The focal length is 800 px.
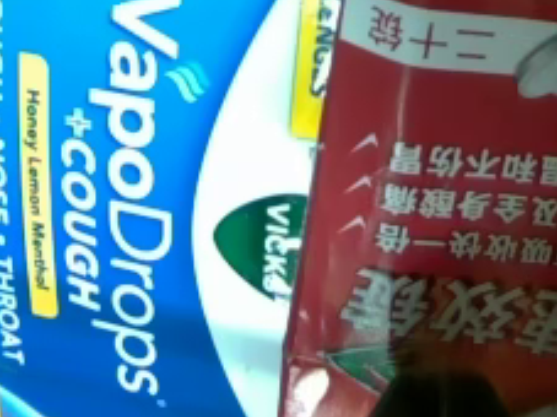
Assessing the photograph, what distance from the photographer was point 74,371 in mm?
157

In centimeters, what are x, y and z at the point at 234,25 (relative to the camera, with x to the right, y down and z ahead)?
(-0.6, -2.7, 11.7)

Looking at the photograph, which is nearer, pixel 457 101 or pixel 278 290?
pixel 457 101

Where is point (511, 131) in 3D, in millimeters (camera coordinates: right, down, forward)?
(24, -8, 80)

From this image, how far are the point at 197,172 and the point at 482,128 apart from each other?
58mm

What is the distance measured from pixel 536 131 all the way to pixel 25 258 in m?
0.099

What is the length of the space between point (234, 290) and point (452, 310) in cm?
5.1

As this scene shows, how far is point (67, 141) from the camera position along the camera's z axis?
136 millimetres

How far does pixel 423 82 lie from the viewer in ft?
0.260

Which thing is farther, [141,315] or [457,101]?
[141,315]

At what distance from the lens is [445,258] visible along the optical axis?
87 millimetres

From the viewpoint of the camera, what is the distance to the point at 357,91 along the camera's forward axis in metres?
0.083

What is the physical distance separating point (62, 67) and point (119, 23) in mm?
13

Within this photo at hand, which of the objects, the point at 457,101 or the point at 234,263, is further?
the point at 234,263

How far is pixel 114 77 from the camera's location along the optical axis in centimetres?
12.8

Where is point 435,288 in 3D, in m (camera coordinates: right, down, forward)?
(0.018, 0.009, 0.089)

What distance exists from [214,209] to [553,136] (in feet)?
0.207

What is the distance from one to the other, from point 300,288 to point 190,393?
58 millimetres

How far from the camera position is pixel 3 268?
0.500 ft

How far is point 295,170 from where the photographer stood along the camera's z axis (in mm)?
121

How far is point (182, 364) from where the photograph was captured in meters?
0.145
